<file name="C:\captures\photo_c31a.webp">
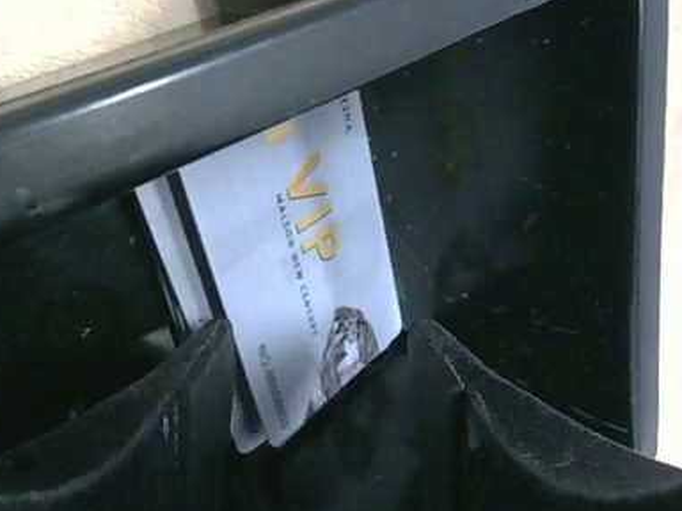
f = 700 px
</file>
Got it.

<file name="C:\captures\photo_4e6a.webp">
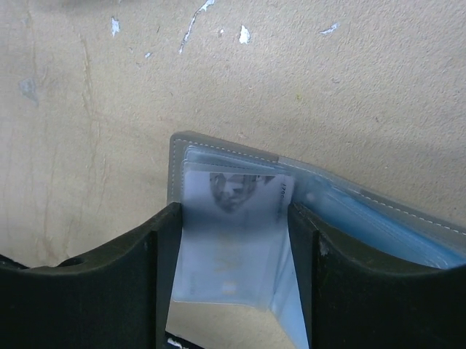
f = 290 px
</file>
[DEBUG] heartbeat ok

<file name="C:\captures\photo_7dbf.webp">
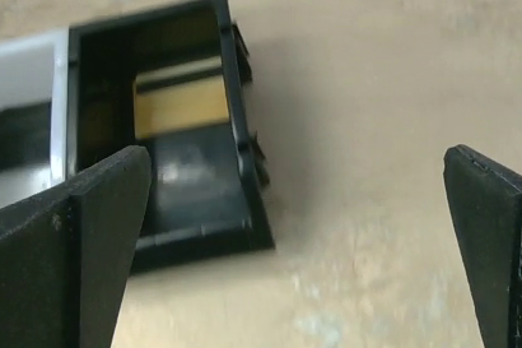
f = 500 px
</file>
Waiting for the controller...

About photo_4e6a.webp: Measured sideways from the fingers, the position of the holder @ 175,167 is 3.6 centimetres left.
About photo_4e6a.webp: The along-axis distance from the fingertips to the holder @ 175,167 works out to 3.0 centimetres.
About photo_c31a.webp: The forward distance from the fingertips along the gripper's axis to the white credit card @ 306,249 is 2.0 centimetres.
